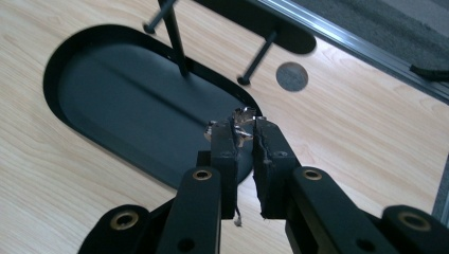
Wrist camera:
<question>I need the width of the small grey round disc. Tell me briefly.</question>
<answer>Around 4.7 cm, I'd say.</answer>
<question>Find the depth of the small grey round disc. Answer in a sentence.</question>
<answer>The small grey round disc sits about 34.5 cm away.</answer>
